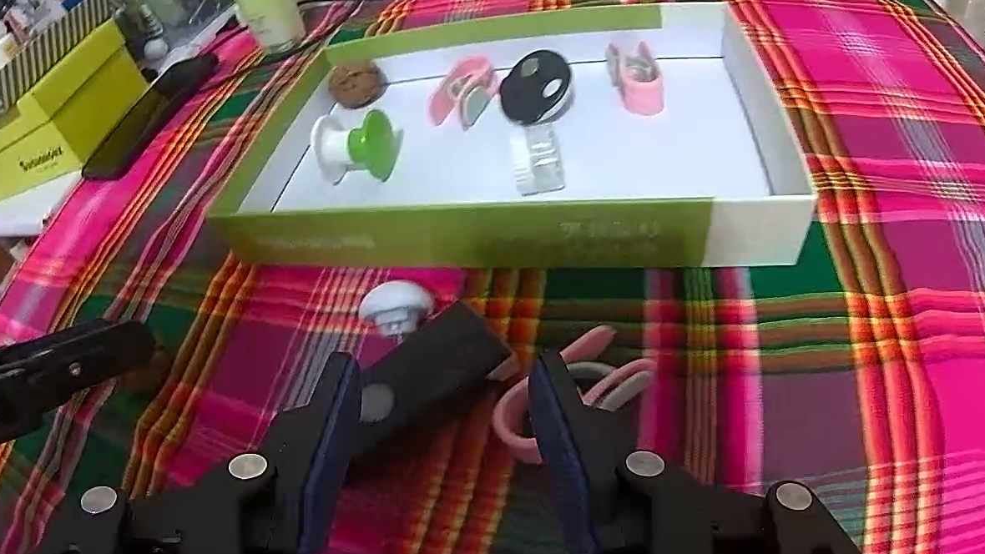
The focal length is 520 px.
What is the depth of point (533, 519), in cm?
13.0
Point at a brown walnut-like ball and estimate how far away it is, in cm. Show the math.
Position in the image: (357, 83)
Edge pixels: (332, 95), (381, 71)
Apparent size = sqrt((381 - 332)^2 + (95 - 71)^2) = 55 px
True size ≈ 3.2 cm
Depth = focal length * true size / apparent size = 520 * 3.2 / 55 = 30.3 cm
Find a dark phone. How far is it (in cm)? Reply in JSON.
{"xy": [167, 94], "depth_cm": 41.2}
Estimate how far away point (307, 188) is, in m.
0.264
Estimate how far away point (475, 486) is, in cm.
14.2
